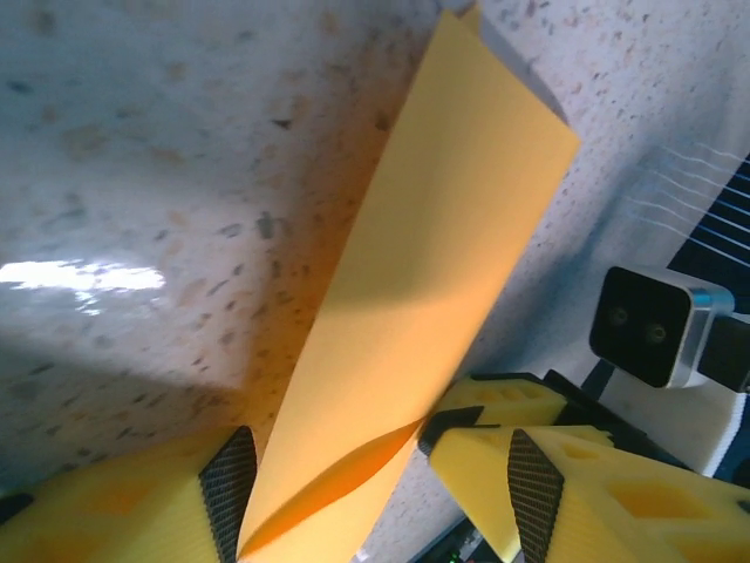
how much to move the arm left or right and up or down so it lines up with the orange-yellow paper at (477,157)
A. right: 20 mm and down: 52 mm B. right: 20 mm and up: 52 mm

B

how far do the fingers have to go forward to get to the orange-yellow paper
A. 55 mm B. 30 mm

B

